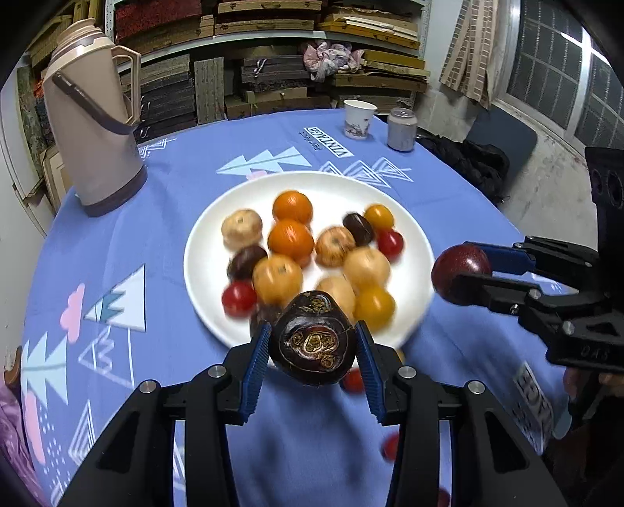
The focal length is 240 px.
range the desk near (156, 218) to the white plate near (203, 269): 16.3 cm
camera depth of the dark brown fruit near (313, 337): 10.7 cm
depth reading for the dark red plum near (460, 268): 11.6 cm
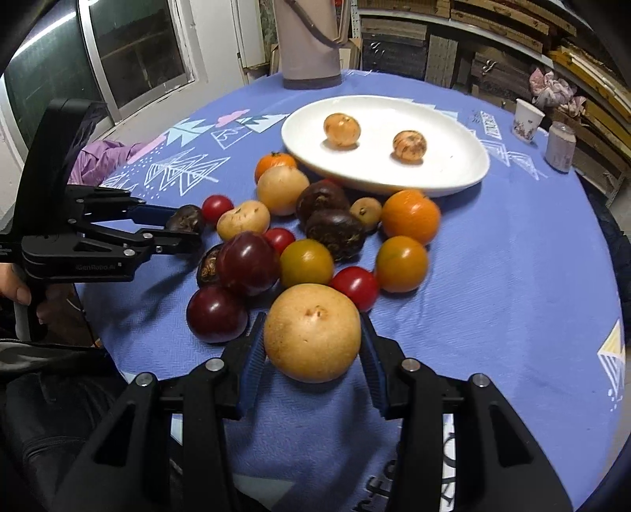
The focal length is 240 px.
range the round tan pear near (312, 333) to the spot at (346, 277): 5.8 cm
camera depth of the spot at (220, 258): 13.9 cm
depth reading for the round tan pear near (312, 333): 9.7 cm
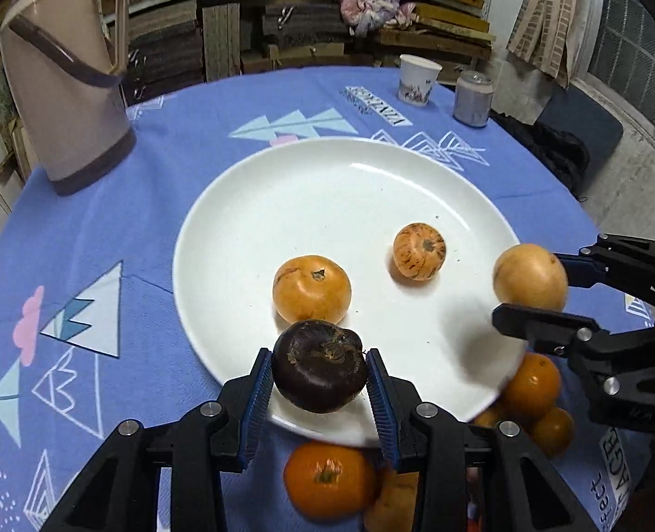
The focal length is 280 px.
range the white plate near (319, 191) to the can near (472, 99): 33.5 cm
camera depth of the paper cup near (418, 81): 38.2 cm
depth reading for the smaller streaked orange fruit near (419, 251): 17.9 cm
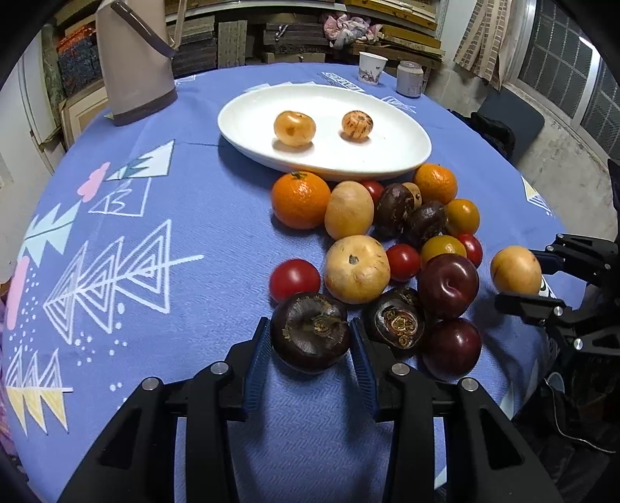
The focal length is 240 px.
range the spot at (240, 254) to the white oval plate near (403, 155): 22.1 cm
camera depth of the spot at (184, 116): 30.0 cm
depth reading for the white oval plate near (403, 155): 25.1 cm
